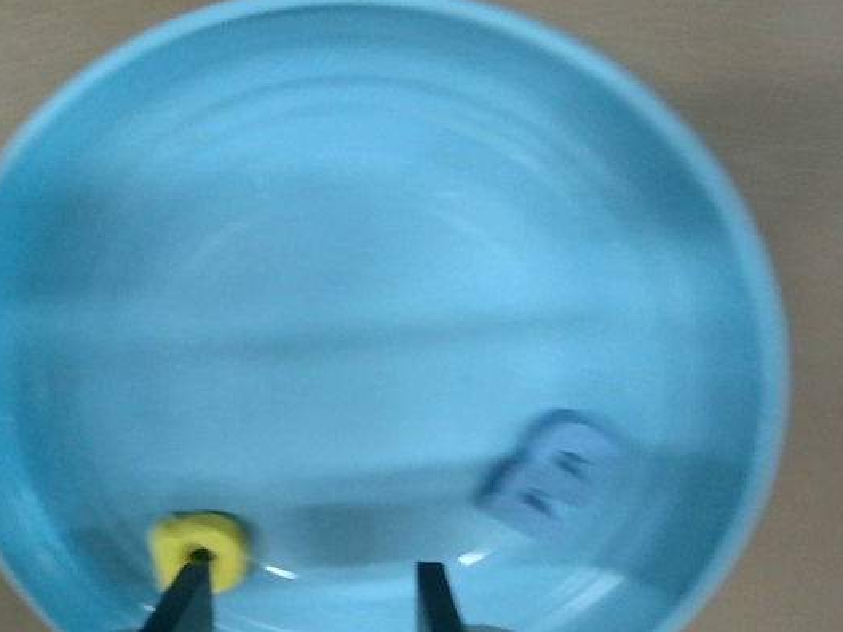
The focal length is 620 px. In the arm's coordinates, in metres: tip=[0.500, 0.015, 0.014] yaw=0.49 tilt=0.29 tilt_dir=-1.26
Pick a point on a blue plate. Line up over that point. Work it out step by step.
Blue plate: at (350, 161)
Where the gripper would land: (320, 554)
Error right in the image ≈ 0.011 m
Error up in the image ≈ 0.108 m
Image right, in the arm's axes = (cos(yaw), sin(yaw)) = (cos(0.49), sin(0.49)) = (0.882, 0.471)
Image up, in the arm's axes = (-sin(yaw), cos(yaw)) = (-0.471, 0.882)
Move = error right · image right + error up · image up = 0.011 · (0.882, 0.471) + 0.108 · (-0.471, 0.882) = (-0.041, 0.100) m
New position = tip + move = (0.500, 0.015) + (-0.041, 0.100) = (0.459, 0.115) m
Length of the move = √((-0.041)² + 0.100²) = 0.108 m
Lined up already (within 0.02 m)? 0.108 ≥ 0.02, so no
